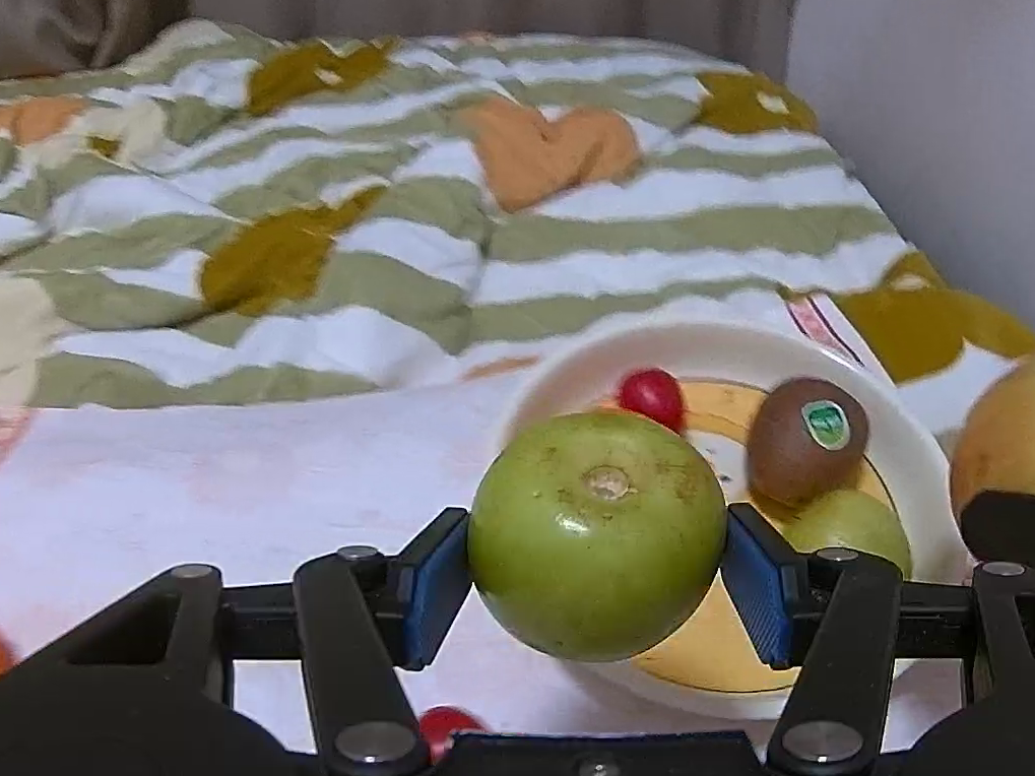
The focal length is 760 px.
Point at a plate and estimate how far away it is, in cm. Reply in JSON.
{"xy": [578, 383], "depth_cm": 34.3}
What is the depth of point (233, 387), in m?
0.55
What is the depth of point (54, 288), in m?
0.61
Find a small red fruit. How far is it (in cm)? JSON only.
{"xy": [646, 388], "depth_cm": 33.5}
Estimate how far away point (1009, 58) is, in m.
0.80
